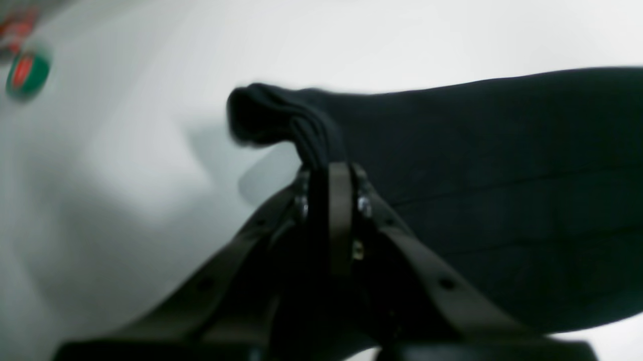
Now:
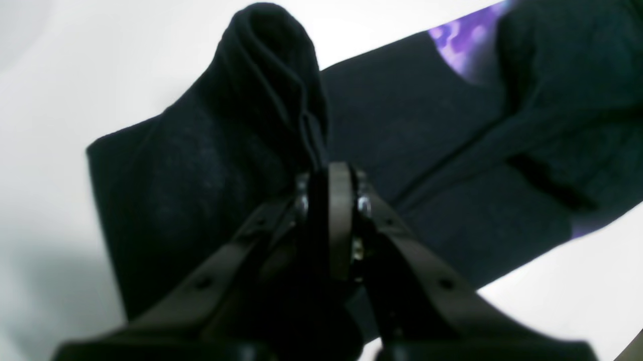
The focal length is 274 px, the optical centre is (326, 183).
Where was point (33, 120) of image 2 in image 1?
[379, 54]
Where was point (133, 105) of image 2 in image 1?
[472, 59]
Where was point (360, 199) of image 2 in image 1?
on the gripper
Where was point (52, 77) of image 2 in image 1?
[400, 23]
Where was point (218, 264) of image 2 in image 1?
on the gripper
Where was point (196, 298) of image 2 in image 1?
on the gripper
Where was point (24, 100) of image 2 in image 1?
[374, 37]
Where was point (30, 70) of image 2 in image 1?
[382, 14]
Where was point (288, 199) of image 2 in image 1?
on the gripper
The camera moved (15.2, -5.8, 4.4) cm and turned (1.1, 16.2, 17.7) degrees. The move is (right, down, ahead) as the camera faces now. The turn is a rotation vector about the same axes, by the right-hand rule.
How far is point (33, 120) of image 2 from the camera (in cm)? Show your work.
Match in image 1: (379, 54)
Lens distortion: too large to triangulate
Depth by eye ≈ 18.8 cm
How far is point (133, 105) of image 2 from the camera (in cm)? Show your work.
Match in image 1: (472, 59)
Lens distortion: small
Corrected for the turn = (472, 59) rotated by (-1.1, -16.2, -17.7) degrees = (346, 51)
Parallax in x = 346 - 133 = 213 px
Pixels from centre = 346 - 326 = 20 px
Depth = (focal length * move right - pixels from centre * move ahead) / parallax = (274 * 15.2 - 20 * 4.4) / 213 = (4164.8 - 88) / 213 = 4076.8 / 213 = 19.1 cm
